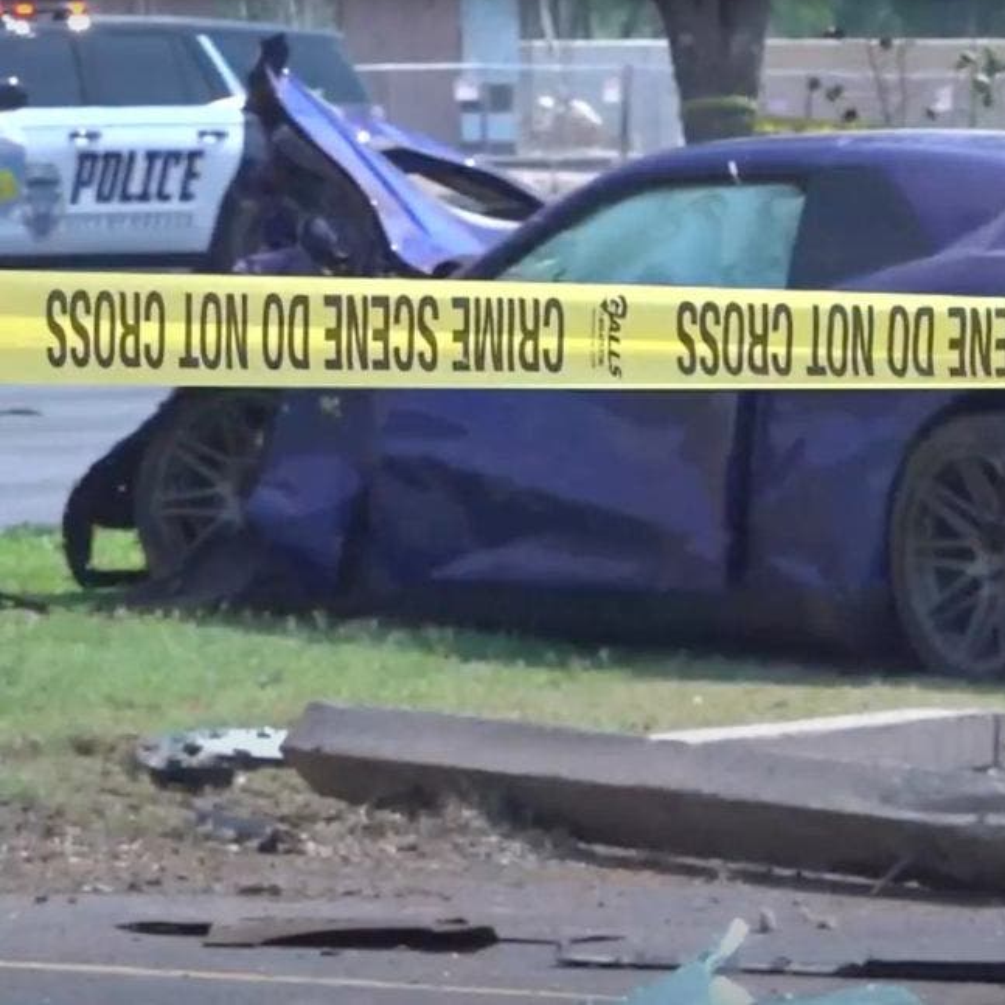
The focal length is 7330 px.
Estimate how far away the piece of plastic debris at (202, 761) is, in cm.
1566.4
